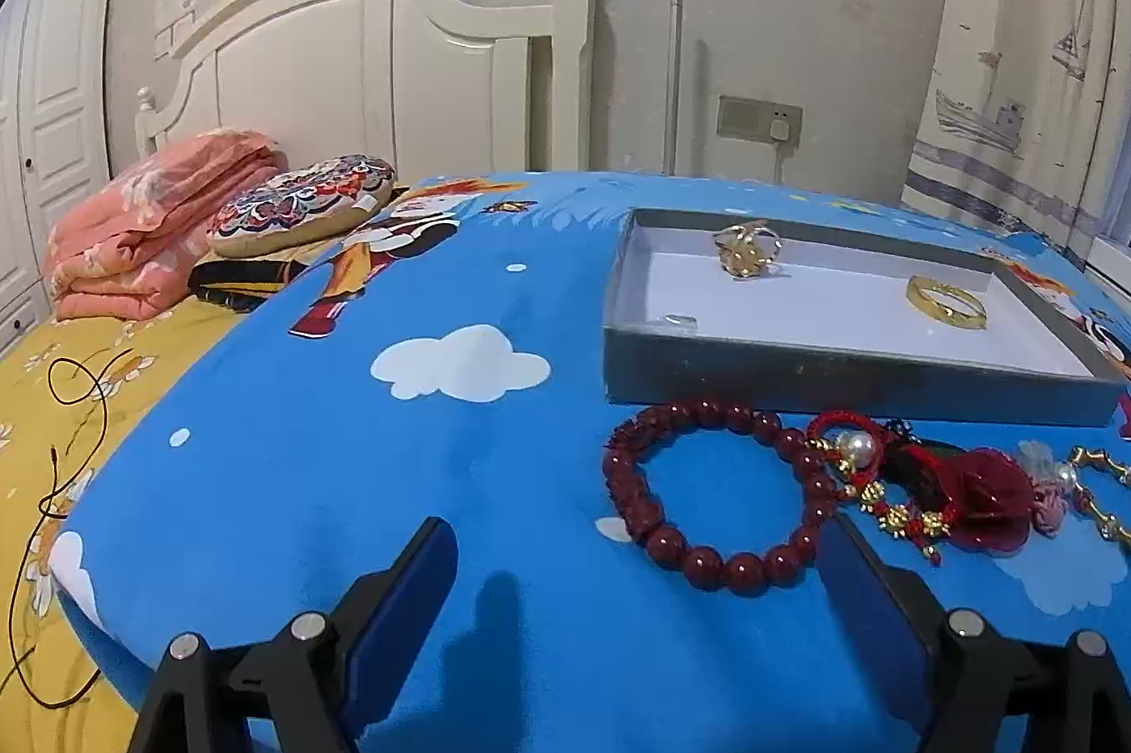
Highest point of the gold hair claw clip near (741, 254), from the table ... 2.9 centimetres
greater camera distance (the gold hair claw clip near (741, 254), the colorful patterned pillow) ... the colorful patterned pillow
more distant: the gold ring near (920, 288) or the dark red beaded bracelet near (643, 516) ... the gold ring
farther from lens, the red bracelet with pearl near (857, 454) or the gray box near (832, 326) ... the gray box
